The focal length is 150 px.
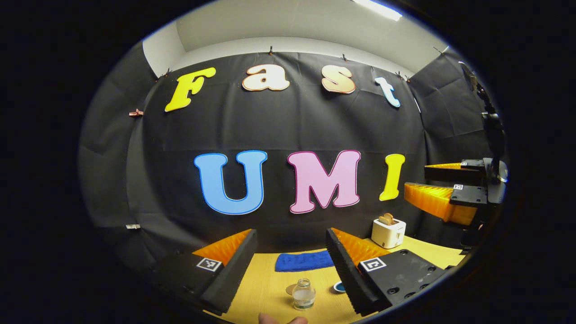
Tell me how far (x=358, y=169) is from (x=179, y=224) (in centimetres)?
95.8

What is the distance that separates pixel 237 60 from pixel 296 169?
79.4 cm

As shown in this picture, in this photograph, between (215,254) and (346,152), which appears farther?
(346,152)

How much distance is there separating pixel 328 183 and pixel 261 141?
0.345 metres

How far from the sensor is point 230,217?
556 millimetres

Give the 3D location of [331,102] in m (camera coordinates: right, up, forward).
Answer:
(0.218, 0.343, 0.624)

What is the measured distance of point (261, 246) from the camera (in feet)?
1.927

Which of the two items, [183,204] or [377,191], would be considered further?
[377,191]

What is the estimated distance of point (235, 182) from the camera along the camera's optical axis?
55.4cm

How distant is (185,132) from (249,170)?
382mm

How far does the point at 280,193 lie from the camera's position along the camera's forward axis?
577mm

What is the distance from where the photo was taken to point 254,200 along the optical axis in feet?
1.822

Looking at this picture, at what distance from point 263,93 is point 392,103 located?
779 millimetres

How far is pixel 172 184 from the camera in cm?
52.4

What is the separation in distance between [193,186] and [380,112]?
1.047m

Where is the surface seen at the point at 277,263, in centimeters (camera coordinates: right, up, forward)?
(-4.9, -54.1, 54.2)

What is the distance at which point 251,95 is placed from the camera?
23.34 inches

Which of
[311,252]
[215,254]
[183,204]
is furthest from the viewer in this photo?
[311,252]

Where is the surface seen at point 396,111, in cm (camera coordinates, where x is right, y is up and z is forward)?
(67.4, 37.0, 64.7)

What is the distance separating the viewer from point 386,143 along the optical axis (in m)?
0.629

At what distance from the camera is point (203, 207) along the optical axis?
543 millimetres

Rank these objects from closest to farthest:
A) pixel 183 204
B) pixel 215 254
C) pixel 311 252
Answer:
pixel 215 254 → pixel 183 204 → pixel 311 252
